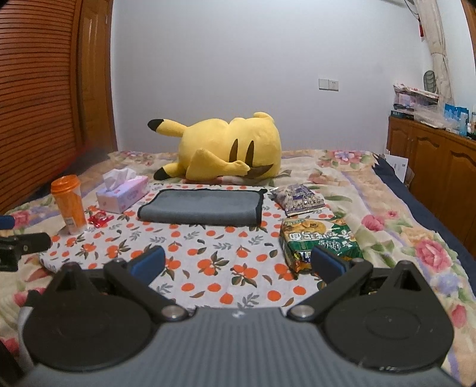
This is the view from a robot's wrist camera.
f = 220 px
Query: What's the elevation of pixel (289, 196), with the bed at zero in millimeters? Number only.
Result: 33
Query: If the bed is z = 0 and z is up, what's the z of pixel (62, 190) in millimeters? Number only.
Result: 121
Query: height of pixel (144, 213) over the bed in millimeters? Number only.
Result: 20
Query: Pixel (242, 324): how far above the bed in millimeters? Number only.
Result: 215
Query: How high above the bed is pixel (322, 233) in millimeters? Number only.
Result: 40
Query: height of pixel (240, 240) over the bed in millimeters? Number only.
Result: 0
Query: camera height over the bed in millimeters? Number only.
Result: 267
